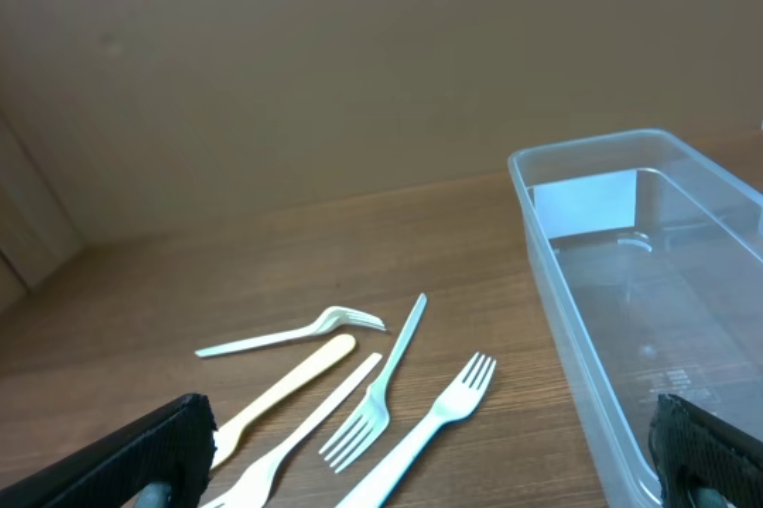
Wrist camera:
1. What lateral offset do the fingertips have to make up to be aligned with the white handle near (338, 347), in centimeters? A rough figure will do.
8 centimeters left
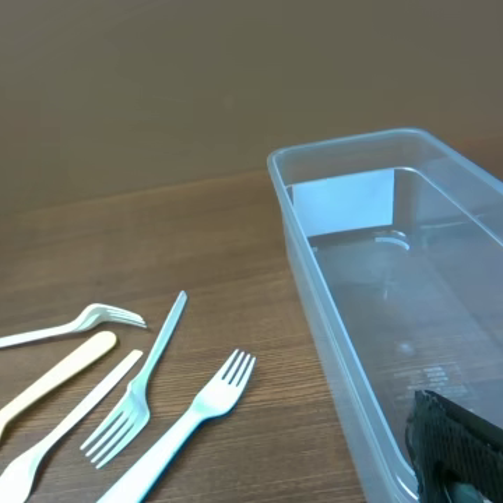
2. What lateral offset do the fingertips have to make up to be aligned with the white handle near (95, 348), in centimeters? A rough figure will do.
8 centimeters left
